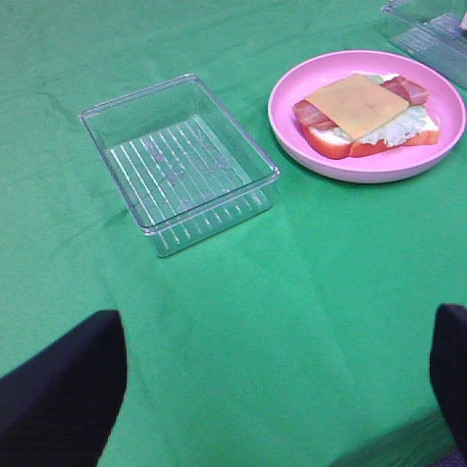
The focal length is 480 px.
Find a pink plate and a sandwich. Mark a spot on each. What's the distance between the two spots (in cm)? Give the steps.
Pink plate: at (401, 162), depth: about 50.4 cm
Sandwich: at (362, 115), depth: about 51.2 cm
Offset in the image plane: about 6.4 cm
Depth offset = 51.2 - 50.4 = 0.8 cm
Total distance = sqrt(offset in the image plane^2 + depth offset^2) = sqrt(6.4^2 + 0.8^2) = 6.4 cm
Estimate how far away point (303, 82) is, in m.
0.579
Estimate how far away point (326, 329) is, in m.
0.390
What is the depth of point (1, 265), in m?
0.441
